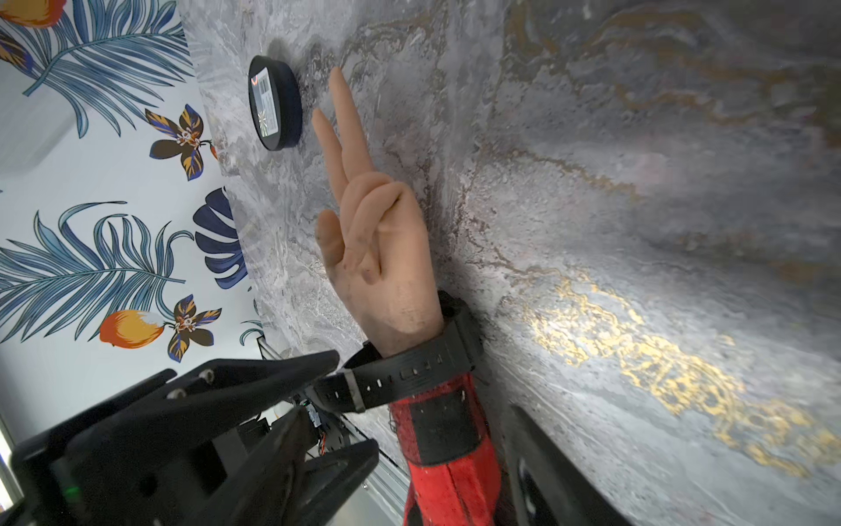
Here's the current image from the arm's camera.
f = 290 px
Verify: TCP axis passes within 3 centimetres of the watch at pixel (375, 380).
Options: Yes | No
No
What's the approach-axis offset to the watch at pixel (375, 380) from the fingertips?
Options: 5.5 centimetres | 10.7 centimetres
5.5 centimetres
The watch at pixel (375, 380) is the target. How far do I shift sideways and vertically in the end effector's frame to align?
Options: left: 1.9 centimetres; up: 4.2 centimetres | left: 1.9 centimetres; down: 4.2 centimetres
left: 1.9 centimetres; down: 4.2 centimetres
